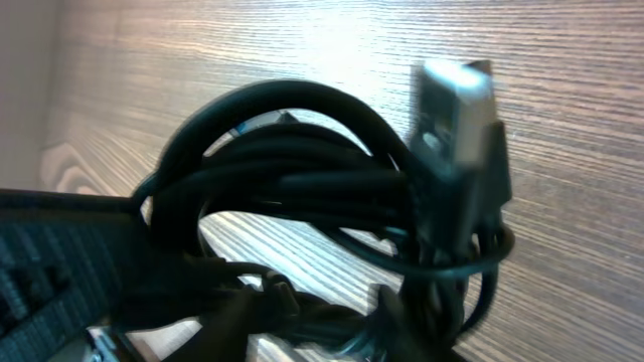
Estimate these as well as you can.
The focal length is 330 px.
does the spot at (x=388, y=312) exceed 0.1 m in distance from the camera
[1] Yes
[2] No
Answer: 2
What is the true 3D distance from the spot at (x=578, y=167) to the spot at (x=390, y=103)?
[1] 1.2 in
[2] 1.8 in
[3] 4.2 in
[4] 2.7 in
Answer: 3
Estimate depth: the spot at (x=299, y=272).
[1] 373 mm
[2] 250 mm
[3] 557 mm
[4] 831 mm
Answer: 2
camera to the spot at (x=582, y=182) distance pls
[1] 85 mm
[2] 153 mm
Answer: 2
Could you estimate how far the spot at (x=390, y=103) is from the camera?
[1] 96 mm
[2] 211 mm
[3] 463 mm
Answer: 2
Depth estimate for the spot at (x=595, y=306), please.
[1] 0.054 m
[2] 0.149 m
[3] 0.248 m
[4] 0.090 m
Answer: 2
